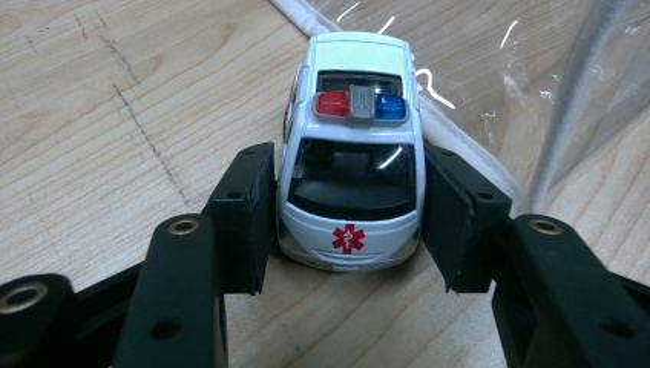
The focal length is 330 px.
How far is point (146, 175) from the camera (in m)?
0.113
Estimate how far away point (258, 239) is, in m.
0.079
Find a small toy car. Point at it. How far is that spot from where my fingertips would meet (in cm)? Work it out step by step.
Where the fingertips would meet: at (339, 169), depth ≈ 10.8 cm
Small toy car: at (350, 177), depth ≈ 8.6 cm
Forward = object depth - fingertip depth = 8.6 - 10.8 = -2.2 cm
Right of the fingertips ≈ 0.2 cm
Down from the fingertips ≈ 0.3 cm
Total distance = √(forward² + right² + down²) = √((-2.2)² + 0.2² + 0.3²) = 2.2 cm
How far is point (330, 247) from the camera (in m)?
0.085
